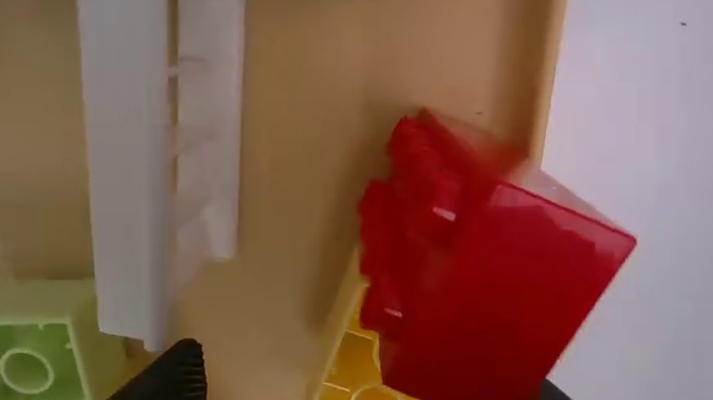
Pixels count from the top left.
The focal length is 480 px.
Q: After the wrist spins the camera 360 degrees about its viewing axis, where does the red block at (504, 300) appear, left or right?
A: right
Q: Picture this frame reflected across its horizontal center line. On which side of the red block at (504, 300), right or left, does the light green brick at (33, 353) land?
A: left
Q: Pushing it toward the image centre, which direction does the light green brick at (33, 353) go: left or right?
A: right
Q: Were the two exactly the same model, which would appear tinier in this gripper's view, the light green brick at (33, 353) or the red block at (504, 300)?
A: the light green brick
